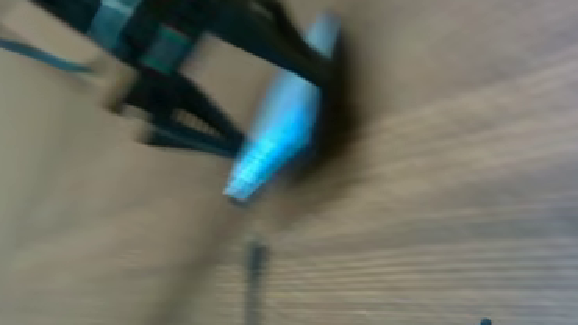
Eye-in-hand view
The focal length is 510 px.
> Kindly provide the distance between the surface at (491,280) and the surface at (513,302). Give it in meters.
About 0.013 meters.
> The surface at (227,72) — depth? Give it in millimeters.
About 499 millimeters.
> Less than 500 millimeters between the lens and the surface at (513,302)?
Yes.
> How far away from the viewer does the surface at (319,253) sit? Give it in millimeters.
About 289 millimeters.
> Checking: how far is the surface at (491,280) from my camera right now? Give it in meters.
About 0.214 meters.
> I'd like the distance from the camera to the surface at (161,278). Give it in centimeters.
About 40.6 centimeters.
